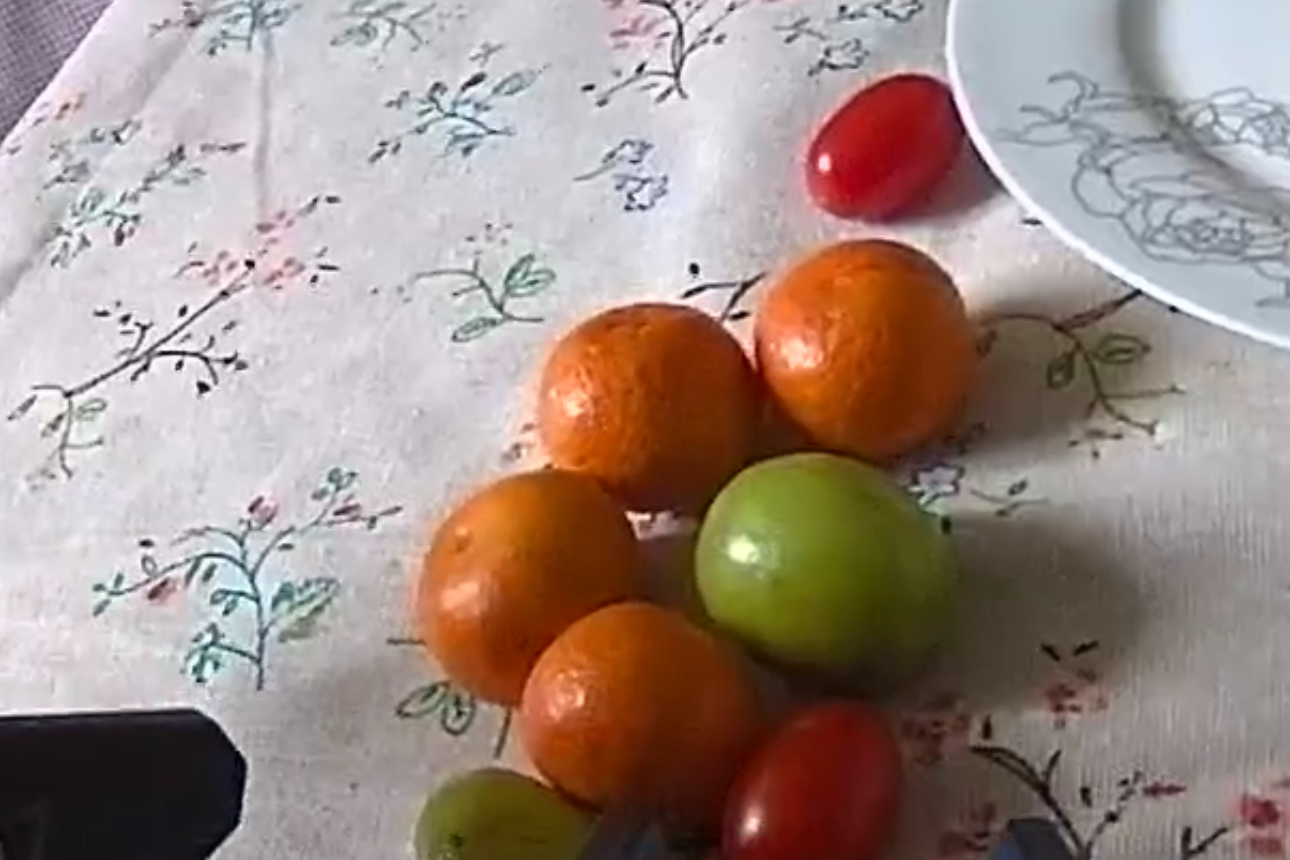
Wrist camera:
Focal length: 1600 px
### the orange fruit at pixel column 867, row 347 how wide
(Unit: mm) Digits only.
30

### Any idea how wide the green fruit at pixel column 820, row 570 is in mm? Digits only.
34

### Which is closest to the camera between the orange fruit at pixel column 867, row 347 and the red cherry tomato at pixel column 809, row 811?
red cherry tomato

### Which is at less depth: the green fruit at pixel column 820, row 570 or the white plate?
green fruit

